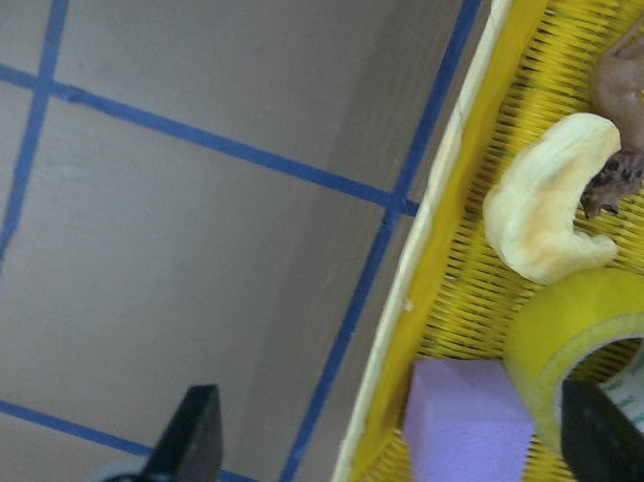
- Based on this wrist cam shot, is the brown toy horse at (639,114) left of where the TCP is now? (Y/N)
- N.
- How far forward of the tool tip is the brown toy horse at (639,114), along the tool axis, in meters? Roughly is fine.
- 0.16 m.
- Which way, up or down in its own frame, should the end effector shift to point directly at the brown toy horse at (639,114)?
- Up.
